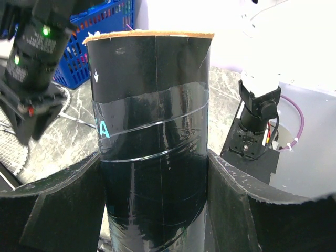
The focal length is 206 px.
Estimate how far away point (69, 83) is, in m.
0.620
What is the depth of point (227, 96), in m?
0.632
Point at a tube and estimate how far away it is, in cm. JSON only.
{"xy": [152, 105], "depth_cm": 9.0}
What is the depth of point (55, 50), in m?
0.267
